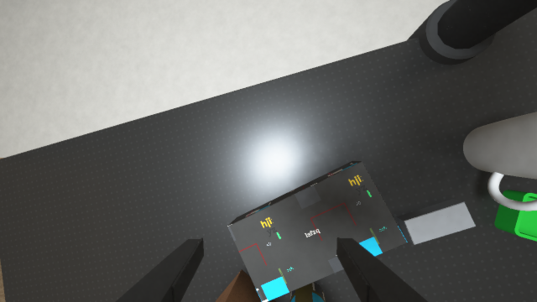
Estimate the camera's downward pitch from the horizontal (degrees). 81
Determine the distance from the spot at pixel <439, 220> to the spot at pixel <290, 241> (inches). 8.1
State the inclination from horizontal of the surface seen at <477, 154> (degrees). 85
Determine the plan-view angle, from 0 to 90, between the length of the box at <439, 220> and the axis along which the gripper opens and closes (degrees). 21
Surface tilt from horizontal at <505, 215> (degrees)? 90
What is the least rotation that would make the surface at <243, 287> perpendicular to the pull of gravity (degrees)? 90
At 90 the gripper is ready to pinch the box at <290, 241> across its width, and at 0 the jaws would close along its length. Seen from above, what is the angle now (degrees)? 27
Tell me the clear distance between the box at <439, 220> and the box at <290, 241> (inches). 0.6
